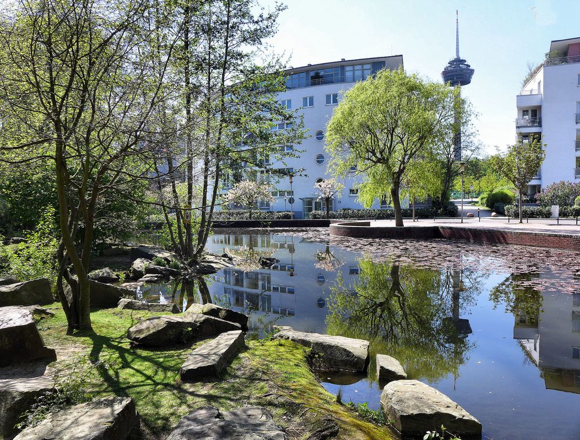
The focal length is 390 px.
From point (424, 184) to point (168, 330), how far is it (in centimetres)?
2045

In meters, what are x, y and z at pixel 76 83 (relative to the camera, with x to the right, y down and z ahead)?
(-2.64, -1.69, 4.86)

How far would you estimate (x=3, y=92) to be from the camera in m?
4.39

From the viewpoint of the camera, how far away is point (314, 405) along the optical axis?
3.65 m

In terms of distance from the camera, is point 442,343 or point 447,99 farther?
point 447,99

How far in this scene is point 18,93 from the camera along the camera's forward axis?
4340mm

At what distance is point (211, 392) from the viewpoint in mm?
3689

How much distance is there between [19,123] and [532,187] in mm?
47942

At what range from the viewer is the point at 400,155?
23359 millimetres

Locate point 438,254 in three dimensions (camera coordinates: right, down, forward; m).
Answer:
(5.94, 1.39, 15.74)

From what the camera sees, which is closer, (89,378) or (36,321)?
(89,378)

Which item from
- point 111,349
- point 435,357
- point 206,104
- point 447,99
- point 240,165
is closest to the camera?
point 111,349

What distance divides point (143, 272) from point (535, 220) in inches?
1132

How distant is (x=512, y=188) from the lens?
135ft

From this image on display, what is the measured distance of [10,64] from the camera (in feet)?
14.2

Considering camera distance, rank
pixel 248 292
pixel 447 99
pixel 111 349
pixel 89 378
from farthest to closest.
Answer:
pixel 447 99, pixel 248 292, pixel 111 349, pixel 89 378

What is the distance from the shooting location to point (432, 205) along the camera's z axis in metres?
42.5

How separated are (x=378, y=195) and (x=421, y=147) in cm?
391

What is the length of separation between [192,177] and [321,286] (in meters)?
5.01

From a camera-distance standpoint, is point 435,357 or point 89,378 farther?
point 435,357

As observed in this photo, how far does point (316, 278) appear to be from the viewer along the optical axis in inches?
473

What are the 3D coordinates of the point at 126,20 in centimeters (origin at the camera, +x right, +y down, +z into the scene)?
(-192, -234, 461)

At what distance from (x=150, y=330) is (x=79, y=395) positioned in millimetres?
1655
